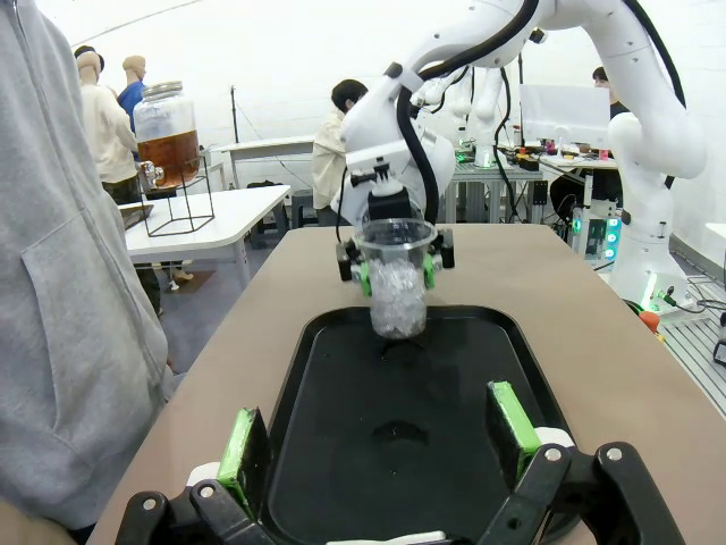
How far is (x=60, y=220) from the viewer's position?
311mm

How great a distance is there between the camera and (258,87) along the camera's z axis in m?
3.530

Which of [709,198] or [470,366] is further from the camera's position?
[709,198]

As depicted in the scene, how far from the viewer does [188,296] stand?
8.681 feet

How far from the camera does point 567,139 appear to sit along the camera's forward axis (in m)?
2.134

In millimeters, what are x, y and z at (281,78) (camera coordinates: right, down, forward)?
(-763, -1869, 3478)

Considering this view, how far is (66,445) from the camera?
0.289 m

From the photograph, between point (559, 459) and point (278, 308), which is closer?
point (559, 459)

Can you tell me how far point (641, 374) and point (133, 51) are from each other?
15.771 feet

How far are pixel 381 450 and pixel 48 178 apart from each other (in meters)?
0.391

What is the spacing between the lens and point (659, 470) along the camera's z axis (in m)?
0.265

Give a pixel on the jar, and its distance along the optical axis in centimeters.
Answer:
(166, 130), 85.5 centimeters

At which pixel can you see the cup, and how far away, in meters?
(396,285), 0.398 meters

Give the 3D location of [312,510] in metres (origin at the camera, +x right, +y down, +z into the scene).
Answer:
(-0.039, 0.177, 0.280)

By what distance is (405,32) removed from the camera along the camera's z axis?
10.577 feet

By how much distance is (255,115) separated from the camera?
11.951 ft

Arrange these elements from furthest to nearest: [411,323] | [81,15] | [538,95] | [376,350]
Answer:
[81,15] → [538,95] → [376,350] → [411,323]

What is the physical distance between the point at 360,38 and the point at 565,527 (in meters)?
3.847

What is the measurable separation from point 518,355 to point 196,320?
7.426 ft
